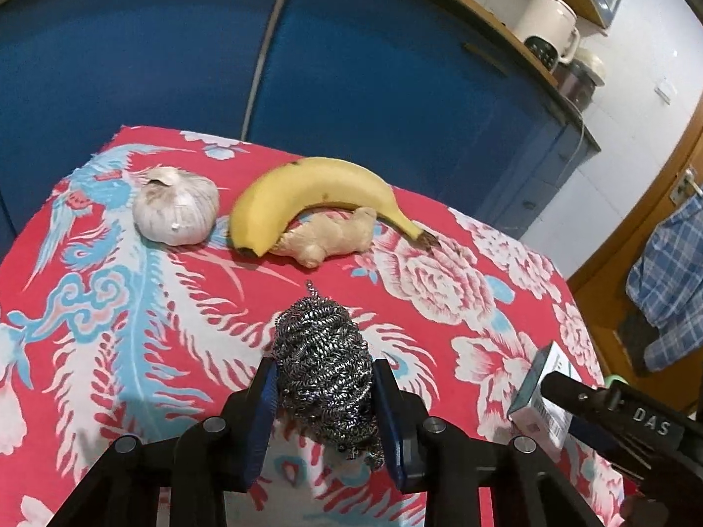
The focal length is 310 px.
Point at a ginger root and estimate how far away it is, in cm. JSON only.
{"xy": [324, 236], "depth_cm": 18.5}
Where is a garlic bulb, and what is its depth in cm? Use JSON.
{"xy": [176, 209], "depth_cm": 14.7}
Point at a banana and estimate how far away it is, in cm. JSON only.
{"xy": [310, 182], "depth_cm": 20.3}
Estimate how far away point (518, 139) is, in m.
0.589
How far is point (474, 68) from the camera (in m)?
0.385
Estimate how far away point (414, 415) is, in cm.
8.2
